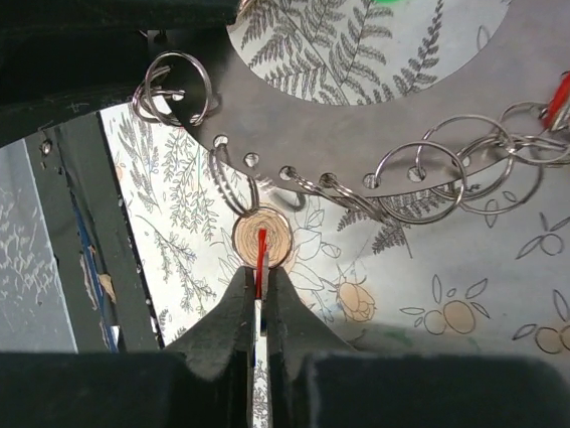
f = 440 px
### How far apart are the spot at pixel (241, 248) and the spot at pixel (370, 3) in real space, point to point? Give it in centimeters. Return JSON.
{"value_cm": 13.1}

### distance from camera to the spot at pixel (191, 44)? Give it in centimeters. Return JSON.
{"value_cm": 13.2}

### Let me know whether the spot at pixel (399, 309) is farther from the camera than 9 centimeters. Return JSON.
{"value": true}

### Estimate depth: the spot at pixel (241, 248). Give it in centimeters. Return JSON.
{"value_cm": 23.3}

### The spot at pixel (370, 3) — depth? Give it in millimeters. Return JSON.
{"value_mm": 175}

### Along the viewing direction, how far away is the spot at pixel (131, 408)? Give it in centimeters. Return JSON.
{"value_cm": 3.1}

